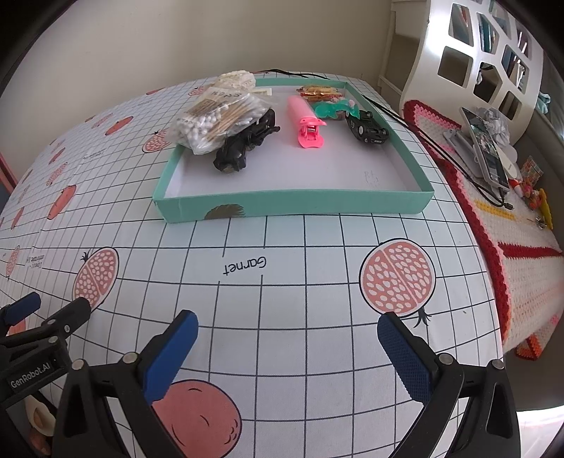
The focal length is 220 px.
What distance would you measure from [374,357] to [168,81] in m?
0.791

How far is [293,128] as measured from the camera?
23.9cm

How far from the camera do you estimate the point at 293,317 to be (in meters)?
0.131

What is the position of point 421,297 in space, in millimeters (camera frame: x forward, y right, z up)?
(137, 101, -37)

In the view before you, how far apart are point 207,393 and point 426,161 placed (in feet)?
1.092

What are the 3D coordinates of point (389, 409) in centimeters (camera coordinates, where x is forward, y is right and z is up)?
(9.8, 6.6, -10.3)

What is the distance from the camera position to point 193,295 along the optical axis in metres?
0.136

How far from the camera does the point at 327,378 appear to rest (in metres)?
0.112

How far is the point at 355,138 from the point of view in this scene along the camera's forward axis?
0.233m

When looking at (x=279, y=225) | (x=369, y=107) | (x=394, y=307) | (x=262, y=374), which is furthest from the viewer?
(x=369, y=107)

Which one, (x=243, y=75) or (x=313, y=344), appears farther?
(x=243, y=75)

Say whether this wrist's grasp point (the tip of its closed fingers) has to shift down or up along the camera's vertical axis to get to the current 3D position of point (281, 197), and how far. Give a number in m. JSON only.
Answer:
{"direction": "up", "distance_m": 0.072}

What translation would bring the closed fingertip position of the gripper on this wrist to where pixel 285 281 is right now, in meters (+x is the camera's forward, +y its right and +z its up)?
(0.014, -0.002, 0.014)

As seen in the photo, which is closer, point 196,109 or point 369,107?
point 196,109

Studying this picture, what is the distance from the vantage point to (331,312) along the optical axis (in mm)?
133

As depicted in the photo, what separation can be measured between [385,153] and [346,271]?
0.537ft

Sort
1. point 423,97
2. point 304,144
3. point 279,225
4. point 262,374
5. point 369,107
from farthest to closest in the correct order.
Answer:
point 423,97 → point 369,107 → point 304,144 → point 279,225 → point 262,374

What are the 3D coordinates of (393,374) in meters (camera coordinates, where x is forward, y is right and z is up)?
(0.111, 0.069, -0.082)

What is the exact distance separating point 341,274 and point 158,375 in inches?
4.93

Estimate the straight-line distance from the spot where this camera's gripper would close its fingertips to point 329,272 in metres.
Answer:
0.039

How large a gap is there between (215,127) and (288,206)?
3.74 inches

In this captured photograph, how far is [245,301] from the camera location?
5.35 inches

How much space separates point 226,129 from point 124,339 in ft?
0.622

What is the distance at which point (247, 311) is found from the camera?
13.3 cm

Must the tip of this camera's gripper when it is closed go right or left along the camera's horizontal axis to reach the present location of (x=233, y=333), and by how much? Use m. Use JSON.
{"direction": "left", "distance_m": 0.034}

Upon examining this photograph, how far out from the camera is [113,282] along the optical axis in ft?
0.448
